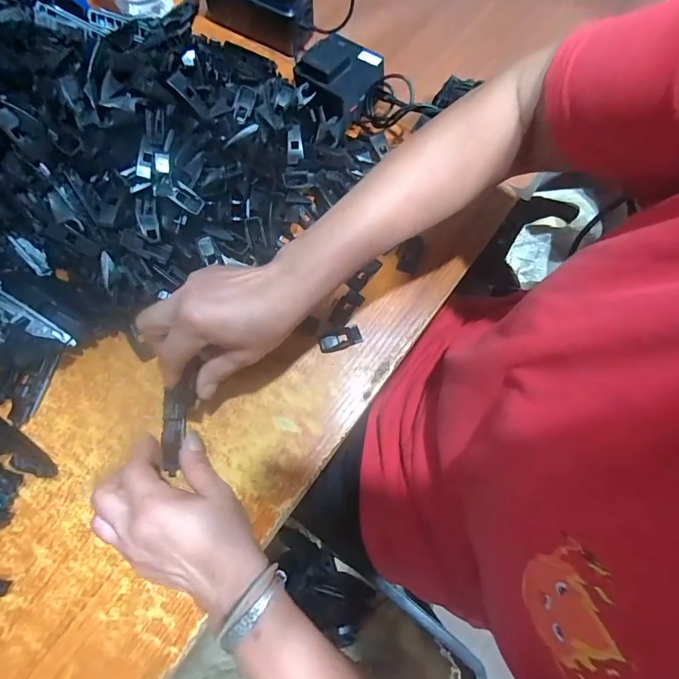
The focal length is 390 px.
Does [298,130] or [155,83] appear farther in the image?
[298,130]

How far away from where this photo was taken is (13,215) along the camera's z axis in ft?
1.048

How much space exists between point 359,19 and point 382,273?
1.143ft

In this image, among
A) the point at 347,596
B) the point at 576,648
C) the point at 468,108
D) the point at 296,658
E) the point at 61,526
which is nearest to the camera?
the point at 576,648

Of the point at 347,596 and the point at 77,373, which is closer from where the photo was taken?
the point at 77,373

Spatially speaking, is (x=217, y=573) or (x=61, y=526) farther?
(x=61, y=526)

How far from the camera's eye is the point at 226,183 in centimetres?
37.7

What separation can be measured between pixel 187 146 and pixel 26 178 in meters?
0.138

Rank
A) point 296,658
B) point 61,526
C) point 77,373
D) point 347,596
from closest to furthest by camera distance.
1. point 296,658
2. point 61,526
3. point 77,373
4. point 347,596

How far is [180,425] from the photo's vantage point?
0.351 metres

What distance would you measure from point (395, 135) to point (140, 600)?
0.525 meters

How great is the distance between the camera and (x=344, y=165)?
41.8 centimetres

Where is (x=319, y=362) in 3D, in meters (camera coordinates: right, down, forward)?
(-0.019, 0.022, 0.376)

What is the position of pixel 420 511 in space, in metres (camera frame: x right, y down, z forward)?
(0.081, 0.170, 0.384)

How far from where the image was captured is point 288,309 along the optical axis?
283 mm

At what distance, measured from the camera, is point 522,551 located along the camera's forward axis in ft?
0.741

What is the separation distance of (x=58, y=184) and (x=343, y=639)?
876 millimetres

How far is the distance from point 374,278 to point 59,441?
0.336 meters

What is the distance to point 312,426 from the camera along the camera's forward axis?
364mm

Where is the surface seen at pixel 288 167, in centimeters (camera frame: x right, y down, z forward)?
(-5.4, -18.1, 41.0)

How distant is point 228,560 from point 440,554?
0.197 metres

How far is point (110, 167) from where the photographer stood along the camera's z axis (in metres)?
0.346

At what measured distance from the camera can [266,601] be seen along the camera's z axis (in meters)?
0.265
